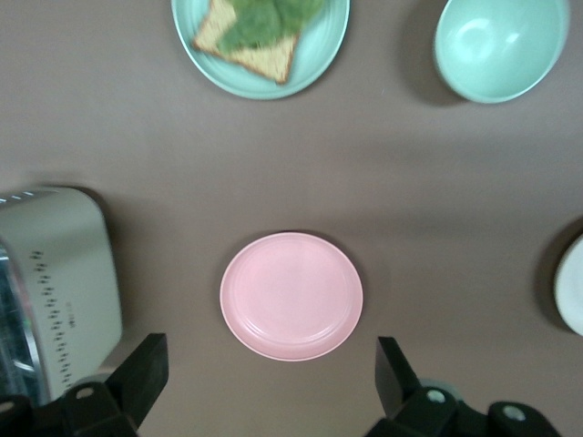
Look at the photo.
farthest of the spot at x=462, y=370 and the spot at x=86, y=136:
The spot at x=462, y=370
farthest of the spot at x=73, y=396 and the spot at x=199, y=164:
The spot at x=199, y=164
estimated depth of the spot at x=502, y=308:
516 millimetres
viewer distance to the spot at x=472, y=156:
457 millimetres
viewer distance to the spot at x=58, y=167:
465 millimetres
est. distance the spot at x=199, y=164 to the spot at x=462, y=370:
501 millimetres
